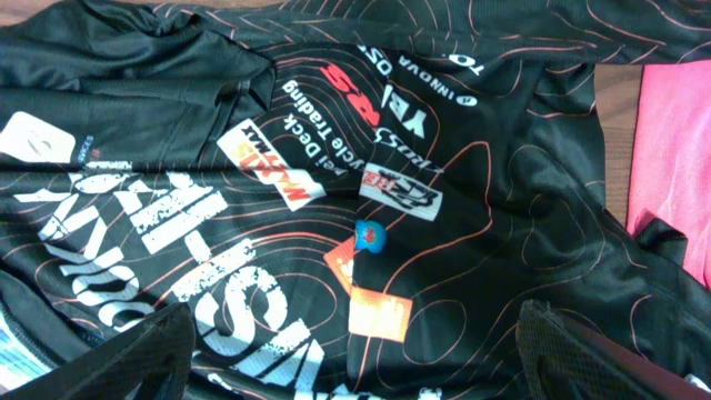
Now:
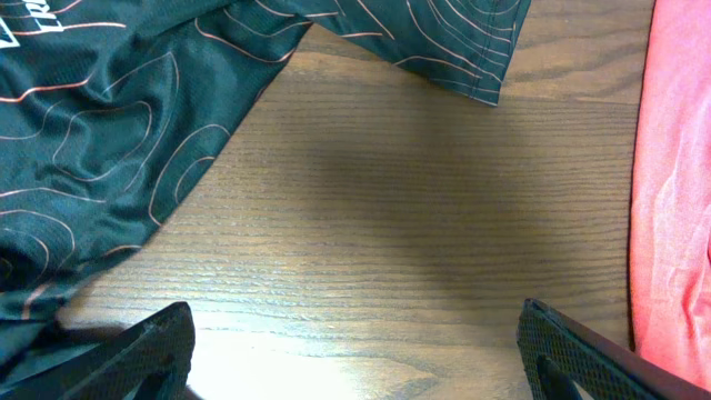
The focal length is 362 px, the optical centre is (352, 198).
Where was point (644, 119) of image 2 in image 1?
[641, 143]
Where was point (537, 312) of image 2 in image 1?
on the gripper
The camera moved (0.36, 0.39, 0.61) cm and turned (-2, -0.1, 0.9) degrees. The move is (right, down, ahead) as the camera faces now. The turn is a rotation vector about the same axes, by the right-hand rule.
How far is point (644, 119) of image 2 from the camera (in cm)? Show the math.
In image 1: (641, 143)
Lens distortion: small
With the camera's turn undone = (641, 143) rotated by (2, 0.1, -0.9) degrees = (643, 125)
Disparity in y = 125 - 119 = 6 px, too small to triangulate
Depth ≈ 25.0 cm
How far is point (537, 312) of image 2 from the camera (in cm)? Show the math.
In image 1: it moves with the camera, so can't triangulate
Depth ≈ 8.7 cm
